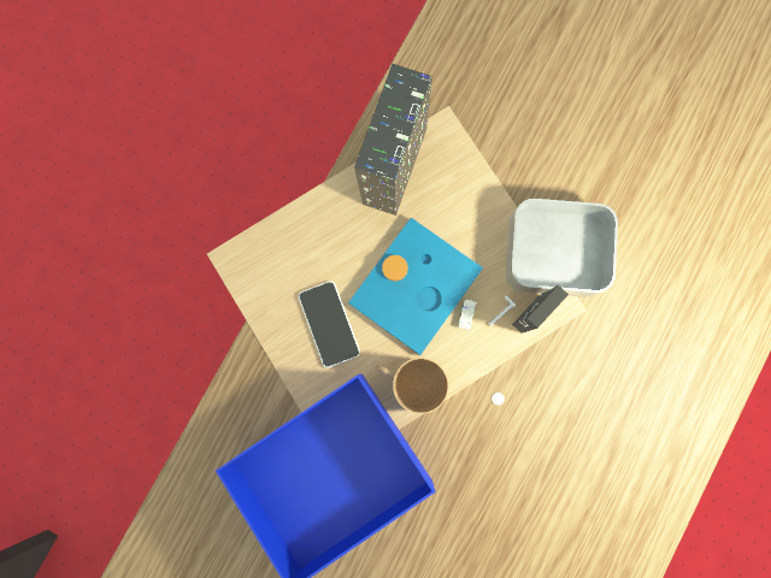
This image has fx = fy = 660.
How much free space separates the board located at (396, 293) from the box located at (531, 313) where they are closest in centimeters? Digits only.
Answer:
9.9
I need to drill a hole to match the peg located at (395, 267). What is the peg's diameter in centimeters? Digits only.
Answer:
4.4
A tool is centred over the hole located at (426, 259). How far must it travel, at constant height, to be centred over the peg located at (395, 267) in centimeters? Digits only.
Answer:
5.7
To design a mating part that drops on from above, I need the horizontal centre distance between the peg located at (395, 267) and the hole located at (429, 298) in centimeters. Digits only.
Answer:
8.0
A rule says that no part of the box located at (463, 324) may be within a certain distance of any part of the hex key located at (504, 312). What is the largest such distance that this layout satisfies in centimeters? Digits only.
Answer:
2.8
